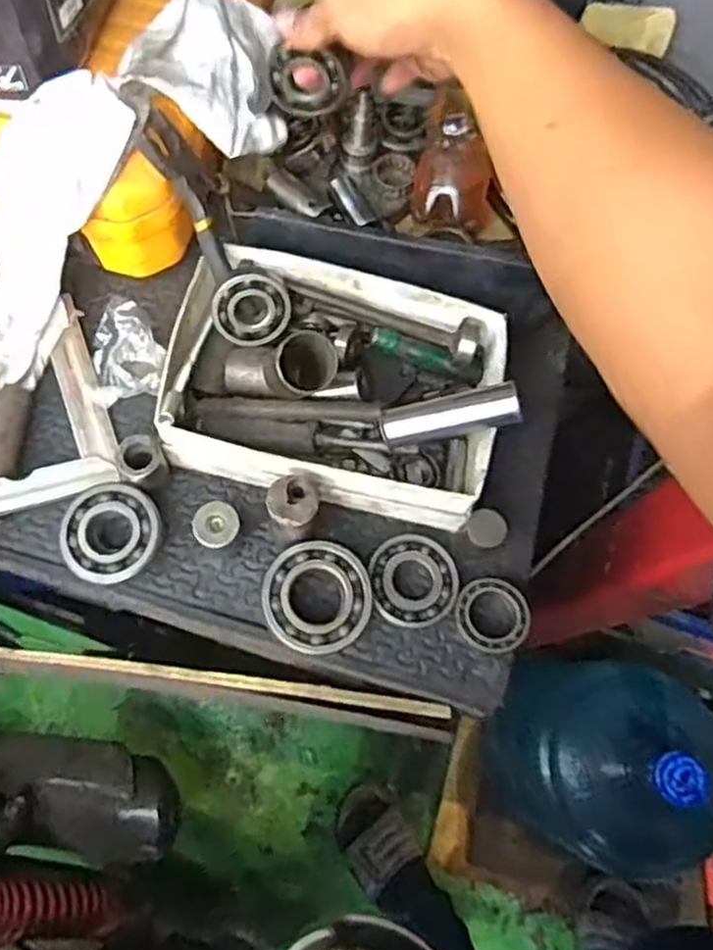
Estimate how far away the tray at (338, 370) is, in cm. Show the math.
Edge pixels: (168, 342), (519, 423)
Real size ≈ 24.8 cm
Apparent size = √((519 − 168)² + (423 − 342)²) = 360 px
Focal length ≈ 770 px
Depth = focal length × real size ÷ apparent size = 770 × 24.8 ÷ 360 = 53.0 cm
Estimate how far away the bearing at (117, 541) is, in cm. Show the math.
Edge pixels: (59, 534), (163, 534)
Real size ≈ 7.1 cm
Apparent size = 163 − 59 = 104 px
Depth = focal length × real size ÷ apparent size = 770 × 7.1 ÷ 104 = 52.6 cm
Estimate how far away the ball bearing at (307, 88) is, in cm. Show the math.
Edge pixels: (271, 84), (351, 85)
Real size ≈ 5.3 cm
Apparent size = √((351 − 271)² + (85 − 84)²) = 80 px
Depth = focal length × real size ÷ apparent size = 770 × 5.3 ÷ 80 = 51.0 cm
